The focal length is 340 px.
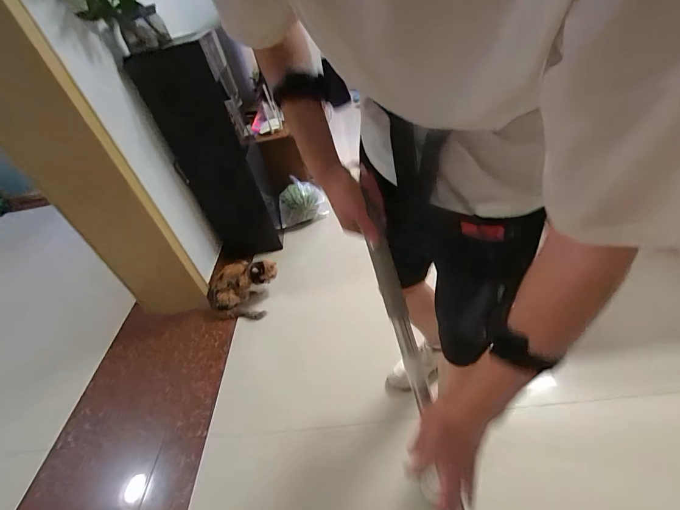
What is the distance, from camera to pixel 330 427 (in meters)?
1.239

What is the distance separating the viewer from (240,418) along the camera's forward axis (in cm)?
119.6

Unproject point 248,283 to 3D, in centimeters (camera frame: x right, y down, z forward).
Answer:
(-39.5, 12.2, 146.3)

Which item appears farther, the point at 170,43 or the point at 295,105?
the point at 170,43

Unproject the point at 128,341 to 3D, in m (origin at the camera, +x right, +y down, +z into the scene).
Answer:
(-0.868, 0.356, 1.393)

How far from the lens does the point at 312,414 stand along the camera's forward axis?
1288mm

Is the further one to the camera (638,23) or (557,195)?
(557,195)

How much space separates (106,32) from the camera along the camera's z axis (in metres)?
1.034

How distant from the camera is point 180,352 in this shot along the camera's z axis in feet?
4.357

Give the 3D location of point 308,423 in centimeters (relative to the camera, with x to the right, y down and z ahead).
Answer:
(-11.5, 62.3, 125.2)

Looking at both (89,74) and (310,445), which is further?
(310,445)

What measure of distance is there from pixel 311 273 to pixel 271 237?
0.918 ft

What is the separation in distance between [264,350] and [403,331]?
3.515ft

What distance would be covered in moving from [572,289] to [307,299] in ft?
4.557

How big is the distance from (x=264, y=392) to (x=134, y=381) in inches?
18.70

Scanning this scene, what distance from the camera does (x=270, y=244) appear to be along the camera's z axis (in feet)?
5.664

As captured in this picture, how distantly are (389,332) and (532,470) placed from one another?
2.330 ft

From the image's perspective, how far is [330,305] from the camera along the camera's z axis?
1.627m

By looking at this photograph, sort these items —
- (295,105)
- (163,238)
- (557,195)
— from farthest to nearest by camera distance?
1. (163,238)
2. (295,105)
3. (557,195)

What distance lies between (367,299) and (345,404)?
0.497m

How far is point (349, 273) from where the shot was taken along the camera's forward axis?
1.704 m

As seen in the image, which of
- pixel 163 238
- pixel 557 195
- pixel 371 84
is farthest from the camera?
pixel 163 238

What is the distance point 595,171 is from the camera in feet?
0.736
